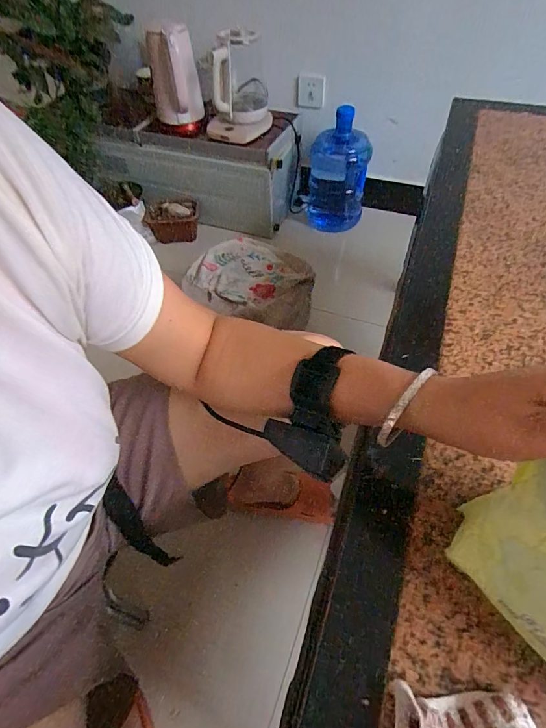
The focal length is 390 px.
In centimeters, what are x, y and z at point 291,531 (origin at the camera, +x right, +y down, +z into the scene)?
(3.8, 33.9, 76.9)

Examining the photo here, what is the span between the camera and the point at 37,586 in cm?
27.5

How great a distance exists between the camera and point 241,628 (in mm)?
718

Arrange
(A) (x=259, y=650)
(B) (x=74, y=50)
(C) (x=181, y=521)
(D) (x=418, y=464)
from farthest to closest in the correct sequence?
(B) (x=74, y=50) → (A) (x=259, y=650) → (C) (x=181, y=521) → (D) (x=418, y=464)

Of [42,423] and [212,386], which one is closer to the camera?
[42,423]

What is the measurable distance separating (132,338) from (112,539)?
33.6 cm

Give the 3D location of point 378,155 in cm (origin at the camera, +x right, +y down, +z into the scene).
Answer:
(38.5, -75.8, 143.1)

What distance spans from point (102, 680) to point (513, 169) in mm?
918

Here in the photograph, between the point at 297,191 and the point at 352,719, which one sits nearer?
the point at 352,719

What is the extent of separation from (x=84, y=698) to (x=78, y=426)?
0.326 m

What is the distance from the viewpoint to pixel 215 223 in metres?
1.508

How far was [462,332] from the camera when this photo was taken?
0.441 meters

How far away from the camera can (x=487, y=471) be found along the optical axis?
34.2cm

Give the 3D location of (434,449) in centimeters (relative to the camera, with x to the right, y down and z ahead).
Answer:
(14.9, 7.9, 35.4)

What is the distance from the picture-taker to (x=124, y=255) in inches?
10.44

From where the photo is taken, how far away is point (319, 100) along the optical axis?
133.8cm

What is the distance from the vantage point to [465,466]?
34.5 cm

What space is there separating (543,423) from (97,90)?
1.719 m

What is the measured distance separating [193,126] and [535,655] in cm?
147.6

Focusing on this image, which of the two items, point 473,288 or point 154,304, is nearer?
point 154,304

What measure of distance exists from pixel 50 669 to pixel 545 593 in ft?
1.494

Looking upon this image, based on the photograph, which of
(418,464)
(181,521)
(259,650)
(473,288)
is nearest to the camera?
(418,464)

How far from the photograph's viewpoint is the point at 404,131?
1.333 meters
